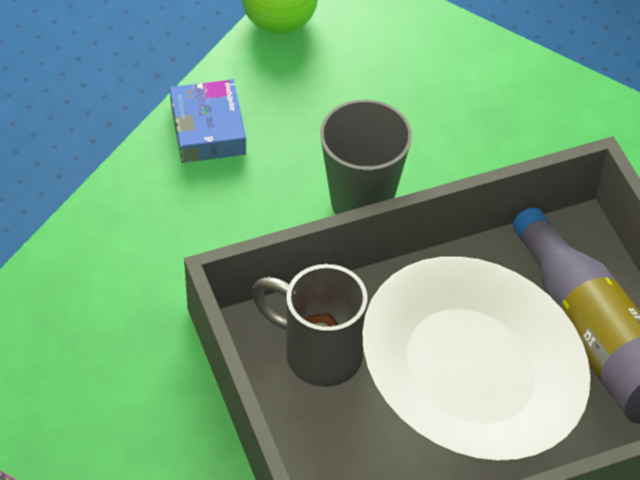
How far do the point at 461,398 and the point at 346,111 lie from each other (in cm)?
29.5

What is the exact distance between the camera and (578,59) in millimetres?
2592

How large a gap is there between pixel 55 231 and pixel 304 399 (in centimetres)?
28.5

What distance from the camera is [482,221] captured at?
5.157 feet

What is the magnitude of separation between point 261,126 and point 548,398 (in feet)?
1.346

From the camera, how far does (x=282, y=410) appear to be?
1.468 metres

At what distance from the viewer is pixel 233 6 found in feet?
8.672

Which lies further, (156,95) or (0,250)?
(156,95)

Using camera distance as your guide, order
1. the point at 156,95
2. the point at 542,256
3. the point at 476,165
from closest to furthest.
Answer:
the point at 542,256 < the point at 476,165 < the point at 156,95

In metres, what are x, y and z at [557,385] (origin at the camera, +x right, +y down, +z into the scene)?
(0.193, 0.118, 1.432)

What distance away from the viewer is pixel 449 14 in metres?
1.753

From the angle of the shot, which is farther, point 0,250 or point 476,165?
point 0,250

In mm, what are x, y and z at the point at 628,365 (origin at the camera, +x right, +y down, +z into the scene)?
(247, 100, 1409)

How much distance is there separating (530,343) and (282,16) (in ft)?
1.418

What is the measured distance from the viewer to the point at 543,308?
1468mm

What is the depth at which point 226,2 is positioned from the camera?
8.688 ft

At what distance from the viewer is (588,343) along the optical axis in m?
1.447
